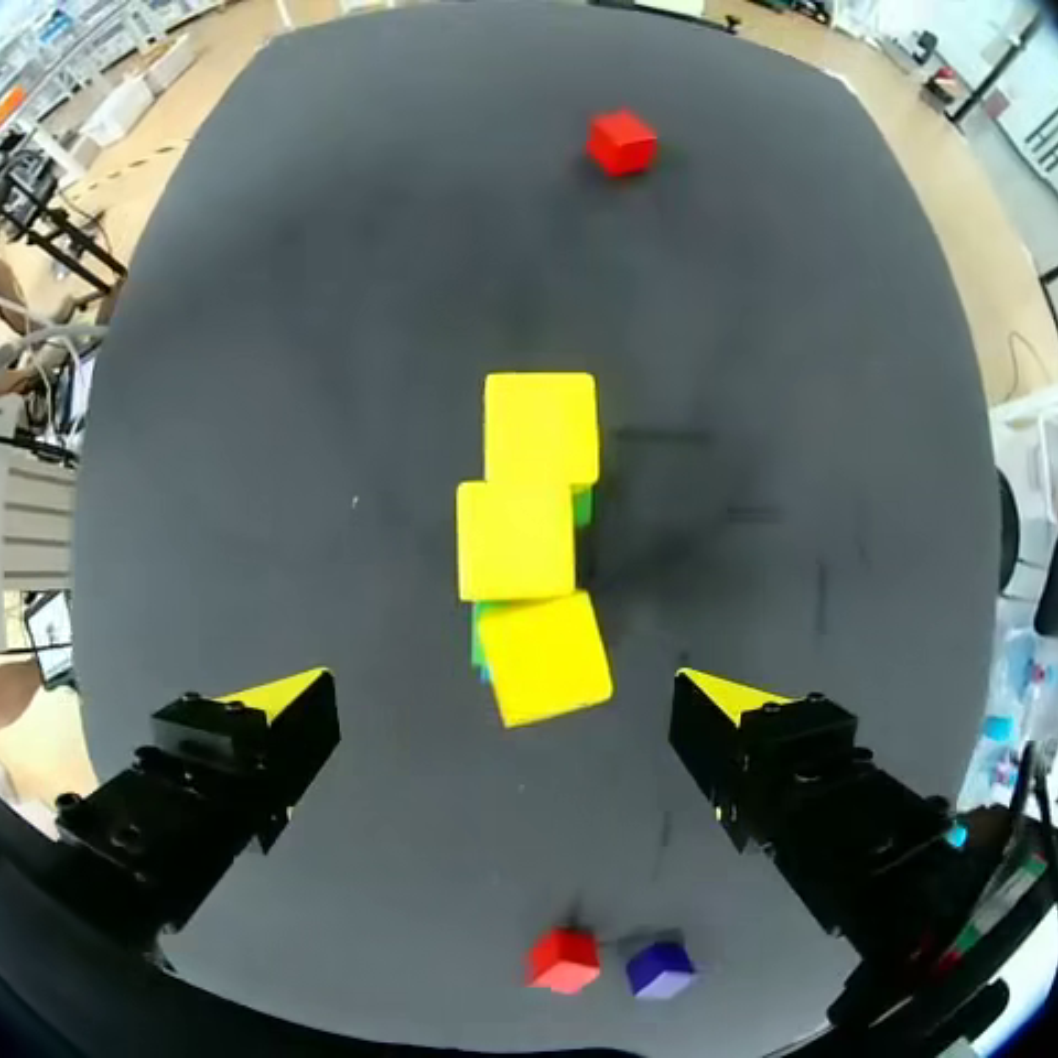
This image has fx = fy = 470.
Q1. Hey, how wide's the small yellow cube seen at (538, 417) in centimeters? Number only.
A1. 3.0

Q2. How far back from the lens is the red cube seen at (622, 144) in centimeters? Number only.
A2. 20.1

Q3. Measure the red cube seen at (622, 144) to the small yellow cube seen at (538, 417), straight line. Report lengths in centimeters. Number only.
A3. 20.9

